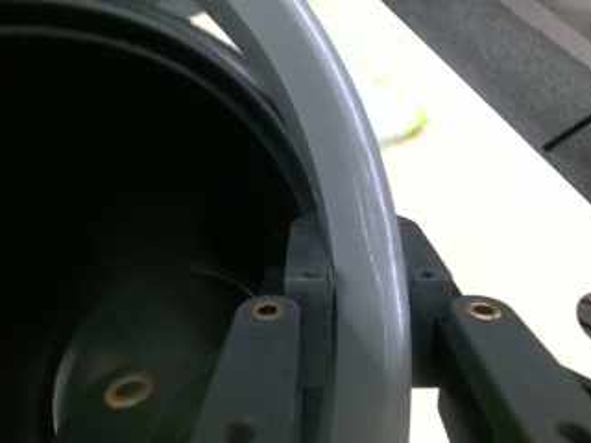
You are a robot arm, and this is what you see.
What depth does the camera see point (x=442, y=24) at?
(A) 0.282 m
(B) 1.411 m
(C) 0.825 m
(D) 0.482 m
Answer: (B)
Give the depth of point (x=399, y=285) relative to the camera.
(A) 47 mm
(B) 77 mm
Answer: (B)
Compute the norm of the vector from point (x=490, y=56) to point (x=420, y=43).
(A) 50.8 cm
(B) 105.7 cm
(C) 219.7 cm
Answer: (B)
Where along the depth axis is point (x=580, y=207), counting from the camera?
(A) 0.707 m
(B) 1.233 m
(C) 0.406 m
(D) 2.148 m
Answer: (C)
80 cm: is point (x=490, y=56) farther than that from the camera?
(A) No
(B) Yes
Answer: (B)
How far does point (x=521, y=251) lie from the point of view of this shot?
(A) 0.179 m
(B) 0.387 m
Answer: (B)
